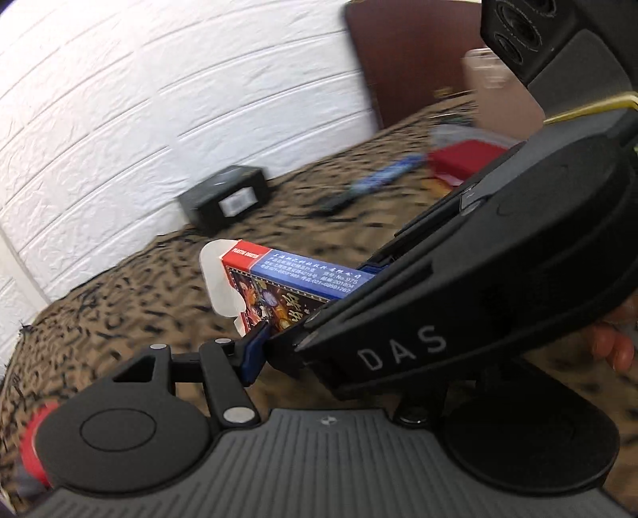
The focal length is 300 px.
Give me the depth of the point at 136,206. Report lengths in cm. Around 34.6 cm.
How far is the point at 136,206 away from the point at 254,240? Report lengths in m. 0.220 m
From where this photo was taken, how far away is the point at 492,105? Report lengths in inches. It's about 8.8 in away.
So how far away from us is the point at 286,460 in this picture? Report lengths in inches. Around 1.9 in.
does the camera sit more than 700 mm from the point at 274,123 No
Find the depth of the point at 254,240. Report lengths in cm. About 25.7 cm.
